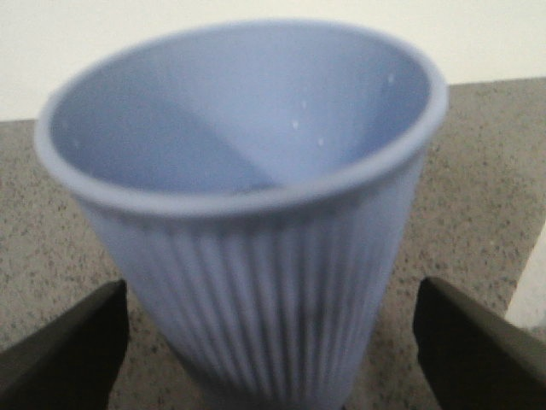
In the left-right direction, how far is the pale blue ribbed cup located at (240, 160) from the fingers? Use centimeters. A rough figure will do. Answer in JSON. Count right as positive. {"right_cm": -1}
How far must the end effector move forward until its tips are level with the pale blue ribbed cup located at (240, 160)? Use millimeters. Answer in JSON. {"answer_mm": 25}
